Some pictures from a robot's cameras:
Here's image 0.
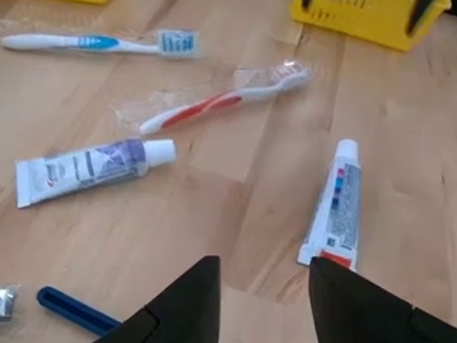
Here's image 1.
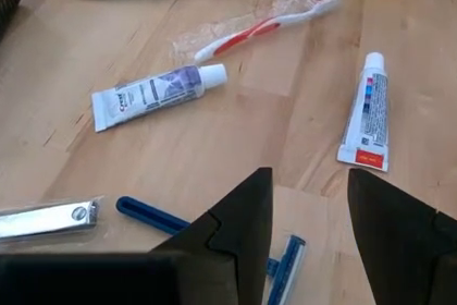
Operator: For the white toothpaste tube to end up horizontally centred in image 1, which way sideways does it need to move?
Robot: right
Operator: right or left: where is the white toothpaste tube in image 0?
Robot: left
